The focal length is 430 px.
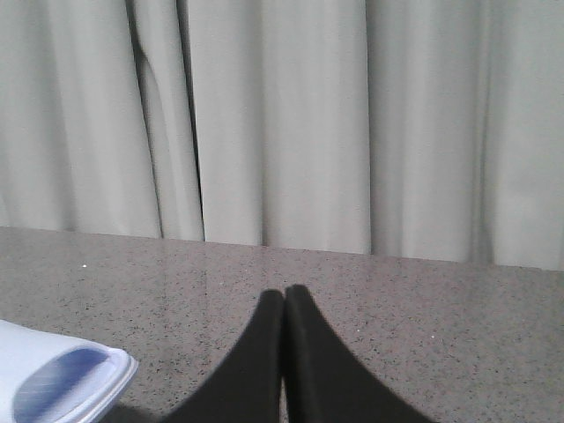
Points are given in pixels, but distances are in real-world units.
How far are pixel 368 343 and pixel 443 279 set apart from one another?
0.183m

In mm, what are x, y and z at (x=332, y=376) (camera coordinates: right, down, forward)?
(8, 29, 73)

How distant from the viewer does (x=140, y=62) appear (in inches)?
26.12

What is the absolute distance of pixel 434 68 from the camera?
55.8cm

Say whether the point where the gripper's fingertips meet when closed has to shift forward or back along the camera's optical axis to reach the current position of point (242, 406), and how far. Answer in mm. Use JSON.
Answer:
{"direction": "back", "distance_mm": 53}

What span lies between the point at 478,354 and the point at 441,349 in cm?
3.2

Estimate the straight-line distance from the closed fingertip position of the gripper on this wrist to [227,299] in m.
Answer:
0.409

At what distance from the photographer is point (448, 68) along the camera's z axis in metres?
0.561

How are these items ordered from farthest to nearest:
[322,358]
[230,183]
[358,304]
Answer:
[230,183], [358,304], [322,358]

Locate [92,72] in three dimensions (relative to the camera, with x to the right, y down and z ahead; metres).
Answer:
(-0.295, -0.198, 0.664)

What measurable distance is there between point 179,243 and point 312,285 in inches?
9.87

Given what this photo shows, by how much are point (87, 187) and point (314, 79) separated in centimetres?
42.4

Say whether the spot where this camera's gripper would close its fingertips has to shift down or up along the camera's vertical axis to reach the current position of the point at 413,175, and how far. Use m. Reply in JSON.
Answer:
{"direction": "up", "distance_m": 0.069}

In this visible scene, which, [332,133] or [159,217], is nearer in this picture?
[332,133]

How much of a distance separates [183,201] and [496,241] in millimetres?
466

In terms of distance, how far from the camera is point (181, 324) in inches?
18.06

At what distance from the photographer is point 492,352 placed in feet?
1.339

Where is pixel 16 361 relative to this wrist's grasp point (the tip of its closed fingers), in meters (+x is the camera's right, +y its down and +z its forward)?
(-0.162, 0.064, 0.143)

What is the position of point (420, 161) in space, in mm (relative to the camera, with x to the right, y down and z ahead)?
(185, -56, 592)

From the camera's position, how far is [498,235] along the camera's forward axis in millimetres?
605

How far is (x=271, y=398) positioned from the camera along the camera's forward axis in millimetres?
67

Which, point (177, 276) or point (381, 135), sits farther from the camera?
point (381, 135)

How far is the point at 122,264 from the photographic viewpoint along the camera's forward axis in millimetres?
608

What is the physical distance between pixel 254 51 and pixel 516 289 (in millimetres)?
466

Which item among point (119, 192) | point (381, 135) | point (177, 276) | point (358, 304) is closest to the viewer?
point (358, 304)

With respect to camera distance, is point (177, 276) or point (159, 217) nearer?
point (177, 276)

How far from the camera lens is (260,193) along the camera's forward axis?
67.1 centimetres
